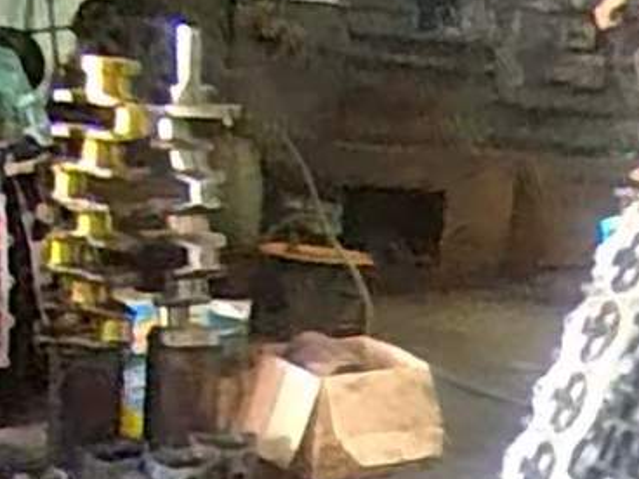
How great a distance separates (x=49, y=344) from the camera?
219.0 centimetres

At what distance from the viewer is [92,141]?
199.3 centimetres

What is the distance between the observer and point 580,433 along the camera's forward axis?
68.13 inches

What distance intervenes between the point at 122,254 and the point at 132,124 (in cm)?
20.6

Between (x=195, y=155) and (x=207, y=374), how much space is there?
0.354m

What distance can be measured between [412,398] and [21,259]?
673mm

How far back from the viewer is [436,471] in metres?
2.196

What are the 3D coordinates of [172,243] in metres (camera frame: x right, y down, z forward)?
(-0.233, 0.007, 2.091)

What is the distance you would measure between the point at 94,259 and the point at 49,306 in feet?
0.361

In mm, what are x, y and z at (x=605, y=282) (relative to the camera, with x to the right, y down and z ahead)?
(396, 59, 1799)

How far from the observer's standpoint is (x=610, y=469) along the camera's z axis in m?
1.691

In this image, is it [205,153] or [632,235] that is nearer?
[632,235]

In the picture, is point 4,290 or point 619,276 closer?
point 619,276

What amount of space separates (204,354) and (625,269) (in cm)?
70.0

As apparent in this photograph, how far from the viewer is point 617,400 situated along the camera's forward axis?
1700 millimetres

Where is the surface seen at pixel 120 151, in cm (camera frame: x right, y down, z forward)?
(-29.8, -13.2, 197.6)

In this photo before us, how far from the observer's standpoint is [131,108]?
203.6 centimetres

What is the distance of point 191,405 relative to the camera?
2.130m

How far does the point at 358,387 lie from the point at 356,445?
0.310 ft

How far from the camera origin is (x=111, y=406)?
223.1 cm
